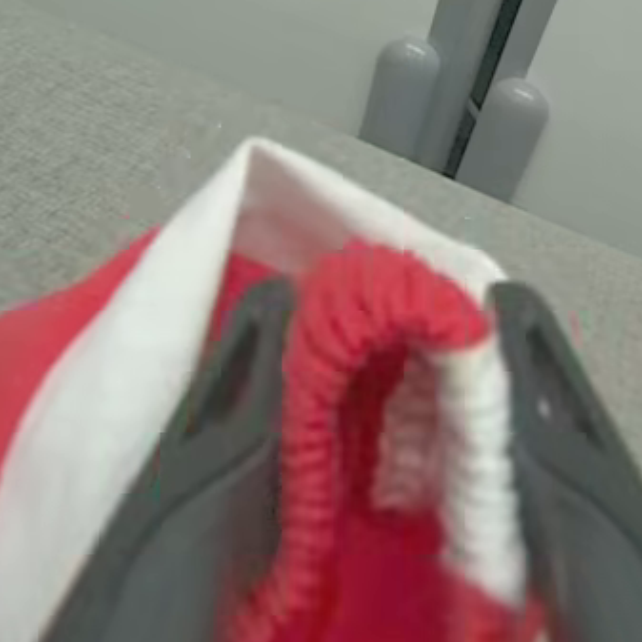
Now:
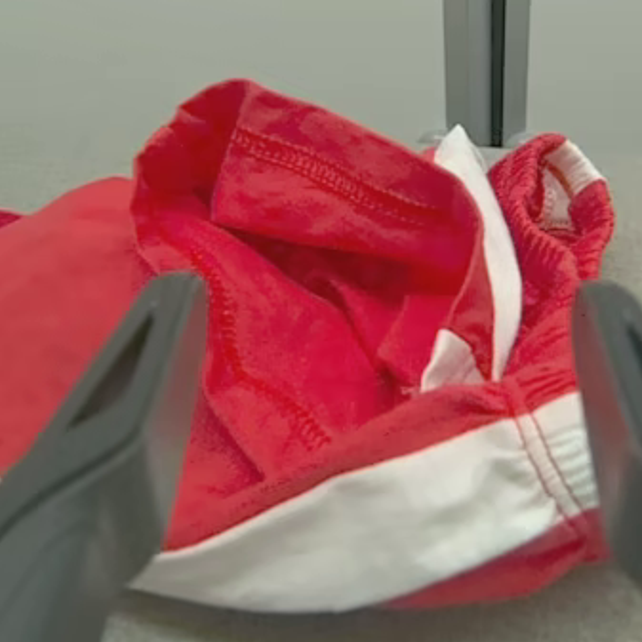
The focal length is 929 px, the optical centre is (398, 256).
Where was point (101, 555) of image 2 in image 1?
on the gripper
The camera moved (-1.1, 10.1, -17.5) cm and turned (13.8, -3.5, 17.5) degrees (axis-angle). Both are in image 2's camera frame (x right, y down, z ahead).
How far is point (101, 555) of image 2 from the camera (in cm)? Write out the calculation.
Same point in image 1: it moves with the camera, so can't triangulate
Estimated depth ~ 7.7 cm
